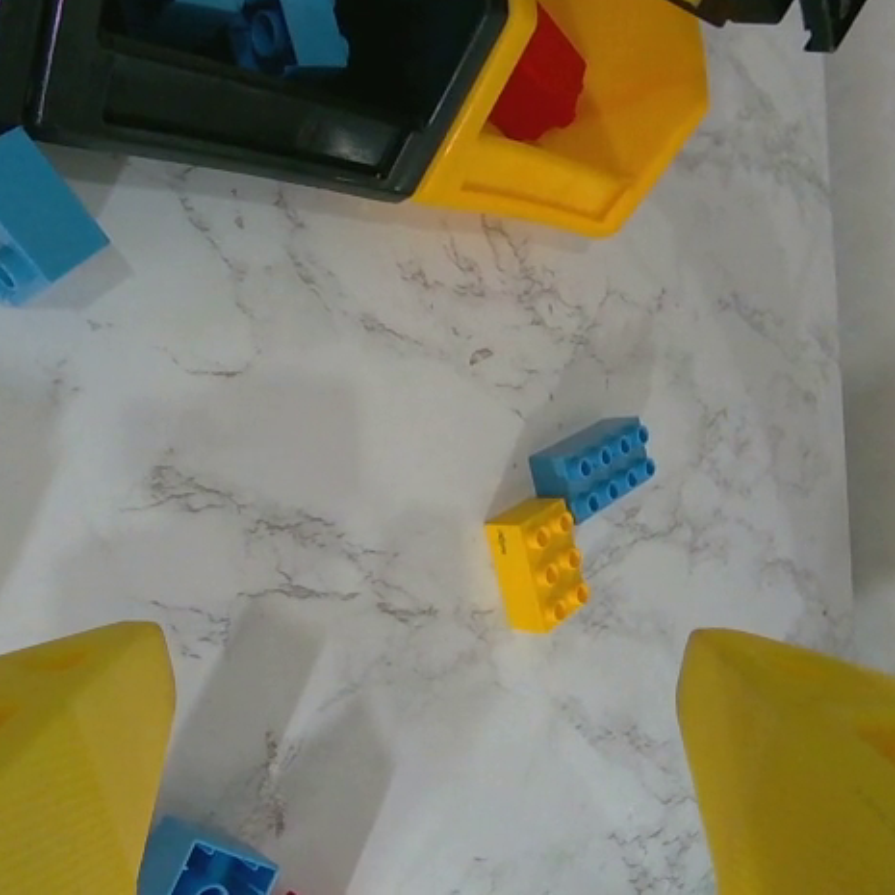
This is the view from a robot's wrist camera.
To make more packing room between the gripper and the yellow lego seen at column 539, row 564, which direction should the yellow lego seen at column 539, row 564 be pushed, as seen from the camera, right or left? right
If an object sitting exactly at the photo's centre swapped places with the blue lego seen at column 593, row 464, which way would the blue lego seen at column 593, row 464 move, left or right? left
